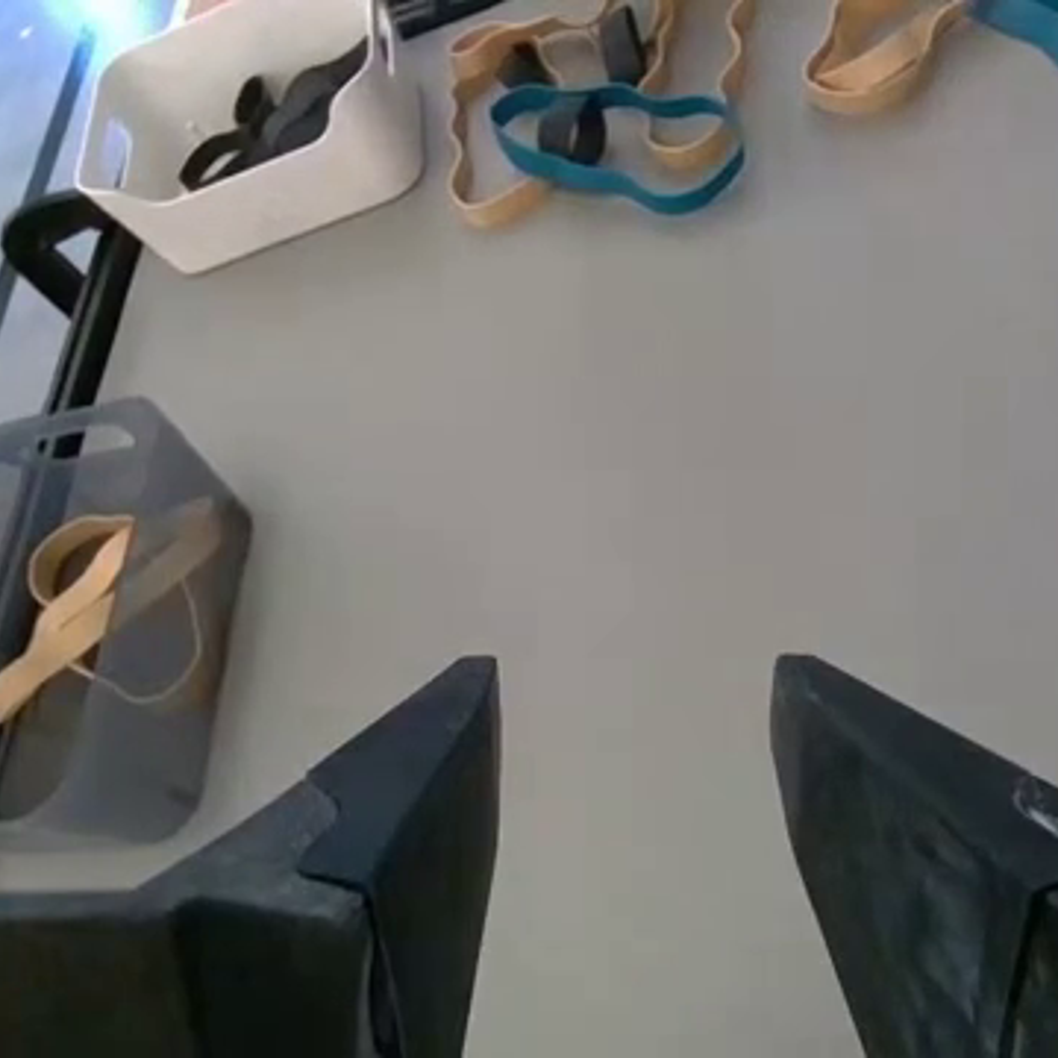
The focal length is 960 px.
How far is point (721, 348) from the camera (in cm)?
44.1
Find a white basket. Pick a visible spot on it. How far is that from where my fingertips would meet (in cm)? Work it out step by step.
Where the fingertips would meet: at (634, 704), depth ~ 11.0 cm
White basket: at (168, 86), depth ~ 62.2 cm
Forward = object depth - fingertip depth = 62.2 - 11.0 = 51.2 cm
Right of the fingertips ~ -25.9 cm
Down from the fingertips ~ -31.6 cm
Straight-line distance = sqrt(forward**2 + right**2 + down**2) = sqrt(51.2**2 + (-25.9)**2 + (-31.6)**2) = 65.5 cm
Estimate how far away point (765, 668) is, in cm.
36.6
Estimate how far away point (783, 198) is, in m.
0.469
